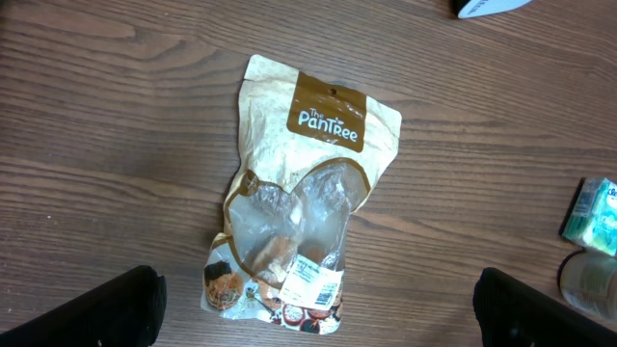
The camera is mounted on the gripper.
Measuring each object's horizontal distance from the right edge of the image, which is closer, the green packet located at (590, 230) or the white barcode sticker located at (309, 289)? The green packet
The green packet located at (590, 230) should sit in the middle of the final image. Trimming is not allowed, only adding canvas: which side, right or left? Right
